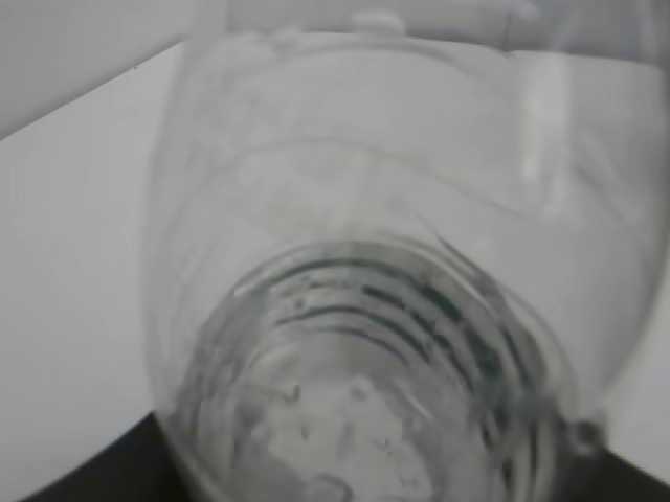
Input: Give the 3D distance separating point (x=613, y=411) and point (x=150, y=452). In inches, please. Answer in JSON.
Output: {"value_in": 6.8}
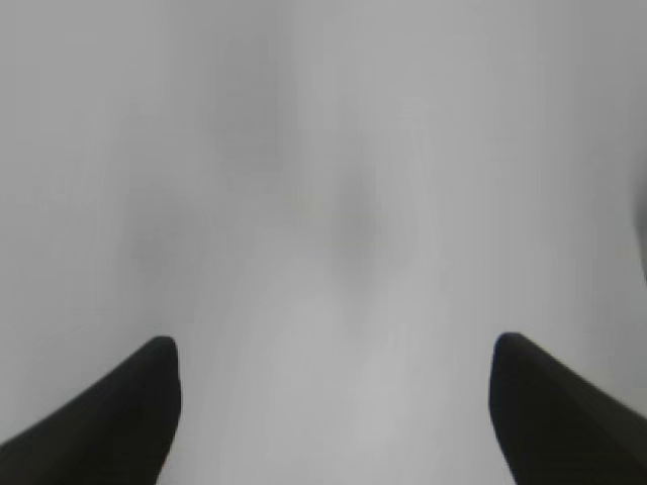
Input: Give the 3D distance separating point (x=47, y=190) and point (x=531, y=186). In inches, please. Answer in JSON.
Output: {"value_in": 11.9}
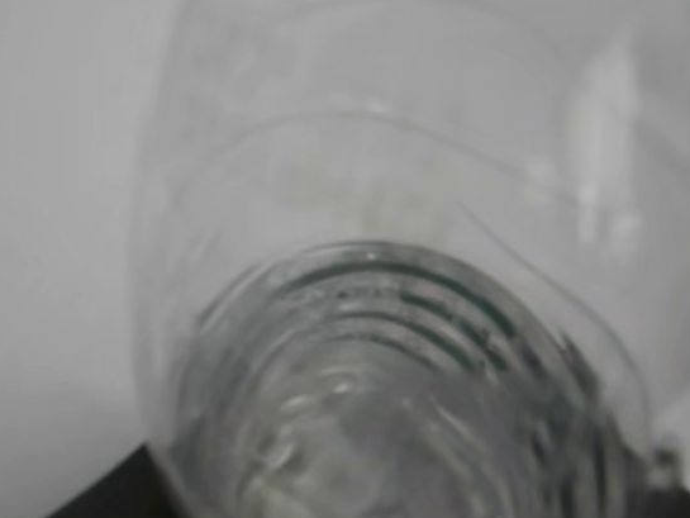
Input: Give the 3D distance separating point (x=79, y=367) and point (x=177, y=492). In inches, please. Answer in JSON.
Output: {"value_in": 2.9}
